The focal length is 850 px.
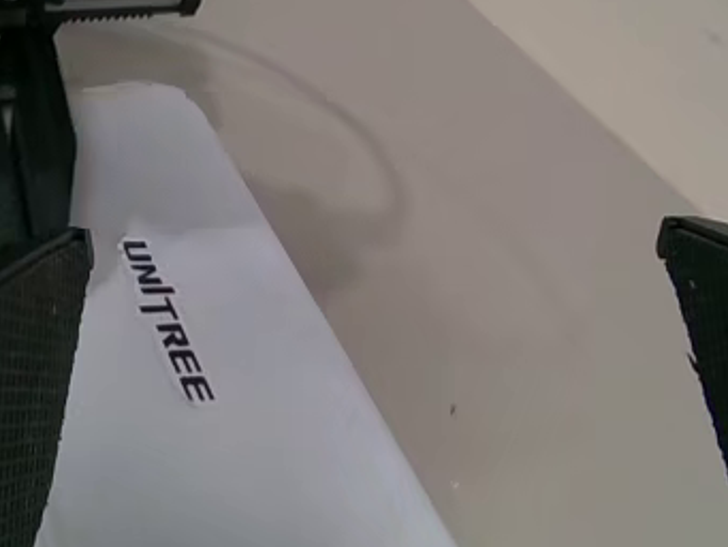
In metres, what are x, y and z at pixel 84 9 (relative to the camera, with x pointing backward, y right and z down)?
(-0.224, -0.078, -0.073)

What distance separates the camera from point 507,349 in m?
0.283

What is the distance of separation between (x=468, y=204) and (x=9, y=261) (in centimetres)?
26.7

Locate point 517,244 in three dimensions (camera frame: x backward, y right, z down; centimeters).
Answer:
(-32.5, 5.8, -1.1)

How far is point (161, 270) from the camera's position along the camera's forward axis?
235mm

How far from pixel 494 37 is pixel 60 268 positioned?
382 millimetres

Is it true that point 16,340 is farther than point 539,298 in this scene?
No

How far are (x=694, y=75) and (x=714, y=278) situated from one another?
0.417 metres

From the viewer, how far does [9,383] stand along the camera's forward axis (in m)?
0.075

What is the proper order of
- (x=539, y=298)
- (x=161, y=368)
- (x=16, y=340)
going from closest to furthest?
(x=16, y=340)
(x=161, y=368)
(x=539, y=298)

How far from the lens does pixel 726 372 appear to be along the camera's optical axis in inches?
3.59

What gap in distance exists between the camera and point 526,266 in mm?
317

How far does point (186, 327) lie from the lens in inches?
8.81

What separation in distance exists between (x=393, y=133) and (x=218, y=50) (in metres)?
0.087

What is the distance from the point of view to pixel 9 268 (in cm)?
7.8

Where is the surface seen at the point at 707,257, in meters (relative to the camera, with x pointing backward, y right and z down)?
(-0.094, 0.037, -0.002)

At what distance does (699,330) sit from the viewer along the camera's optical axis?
0.098 meters

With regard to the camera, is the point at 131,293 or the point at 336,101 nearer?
the point at 131,293

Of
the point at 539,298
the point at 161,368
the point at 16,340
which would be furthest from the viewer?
the point at 539,298

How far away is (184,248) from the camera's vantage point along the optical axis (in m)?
0.241

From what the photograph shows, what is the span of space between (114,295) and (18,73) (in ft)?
0.212

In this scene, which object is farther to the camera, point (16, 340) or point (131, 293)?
point (131, 293)

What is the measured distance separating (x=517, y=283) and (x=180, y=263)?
129 mm
